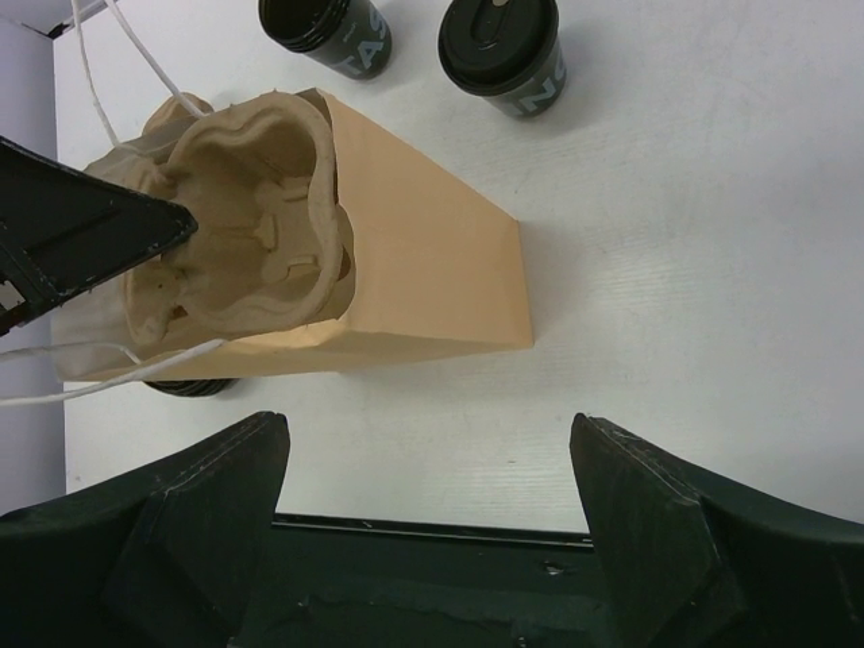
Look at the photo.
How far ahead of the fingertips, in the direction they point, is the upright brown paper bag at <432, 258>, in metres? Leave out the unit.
0.138
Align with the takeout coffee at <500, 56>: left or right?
right
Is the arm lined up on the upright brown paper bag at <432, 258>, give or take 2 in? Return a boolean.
False
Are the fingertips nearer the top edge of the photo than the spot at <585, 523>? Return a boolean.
True
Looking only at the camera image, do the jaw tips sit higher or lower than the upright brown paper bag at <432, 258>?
Lower
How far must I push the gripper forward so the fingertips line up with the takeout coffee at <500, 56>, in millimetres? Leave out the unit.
292
